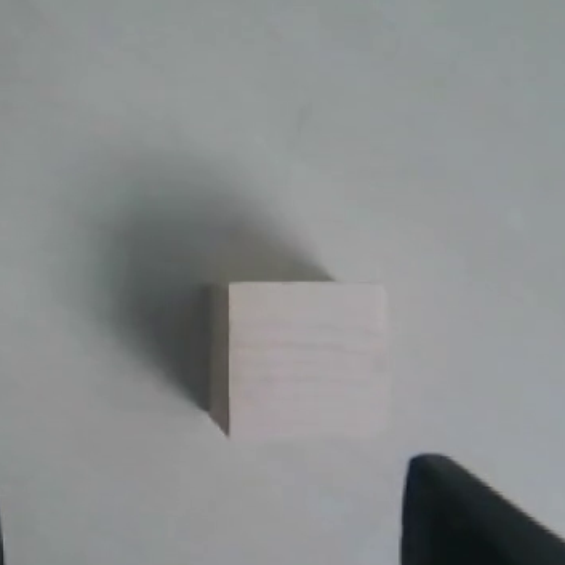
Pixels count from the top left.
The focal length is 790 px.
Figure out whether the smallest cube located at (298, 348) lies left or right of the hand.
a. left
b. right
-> b
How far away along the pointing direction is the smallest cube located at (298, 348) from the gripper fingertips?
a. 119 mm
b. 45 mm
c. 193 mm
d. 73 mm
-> d
